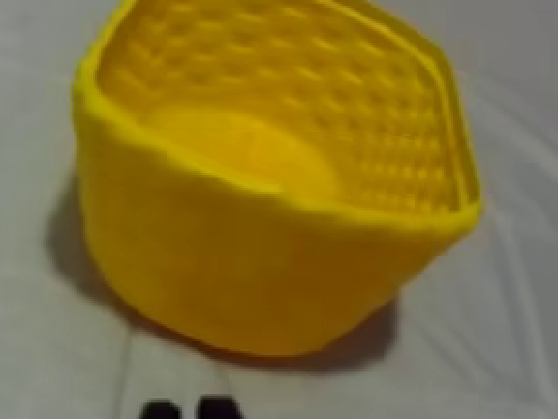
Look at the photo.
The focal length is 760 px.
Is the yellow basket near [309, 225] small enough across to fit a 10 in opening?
Yes
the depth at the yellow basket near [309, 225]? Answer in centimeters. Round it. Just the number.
27
